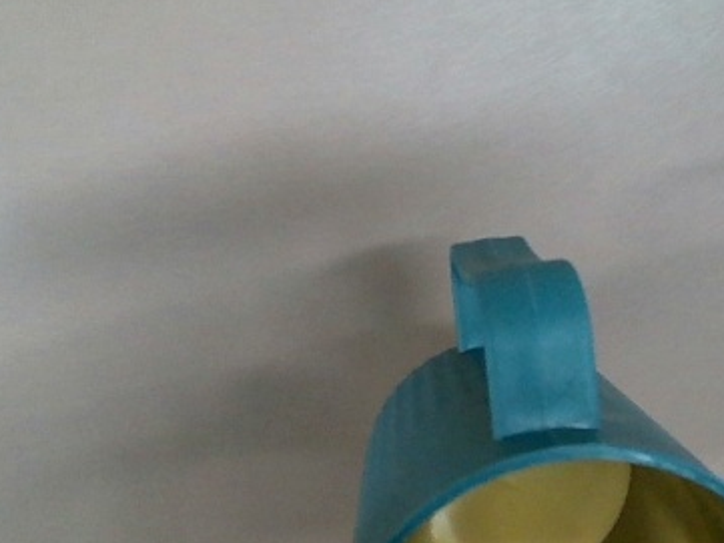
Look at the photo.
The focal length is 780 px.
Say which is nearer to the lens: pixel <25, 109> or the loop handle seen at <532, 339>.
loop handle seen at <532, 339>

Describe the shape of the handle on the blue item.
a curved, flat band

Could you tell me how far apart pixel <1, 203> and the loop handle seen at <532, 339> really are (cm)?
21.9

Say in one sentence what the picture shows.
A teal-blue cup with a yellow inside and a handle is partly in view against a plain, pale greyish surface with soft shadows.

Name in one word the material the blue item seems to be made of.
plastic

